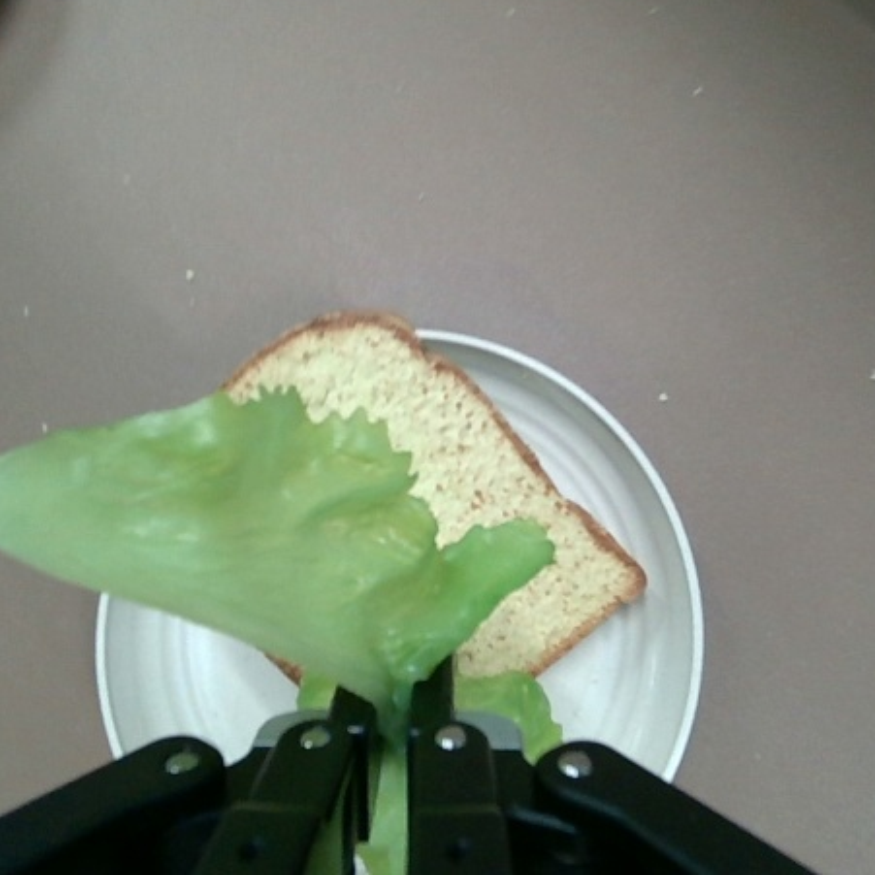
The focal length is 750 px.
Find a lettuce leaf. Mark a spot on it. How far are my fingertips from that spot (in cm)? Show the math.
Where the fingertips would meet: pixel (405, 685), depth ≈ 16.4 cm
Lettuce leaf: pixel (266, 524), depth ≈ 12.8 cm
Forward = object depth − fingertip depth = 12.8 − 16.4 = -3.6 cm
Right of the fingertips ≈ -2.1 cm
Down from the fingertips ≈ -4.1 cm
Straight-line distance = √(forward² + right² + down²) = √((-3.6)² + (-2.1)² + (-4.1)²) = 5.8 cm
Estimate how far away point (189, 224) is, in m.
0.309
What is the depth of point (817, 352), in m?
0.293
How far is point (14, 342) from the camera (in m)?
0.298
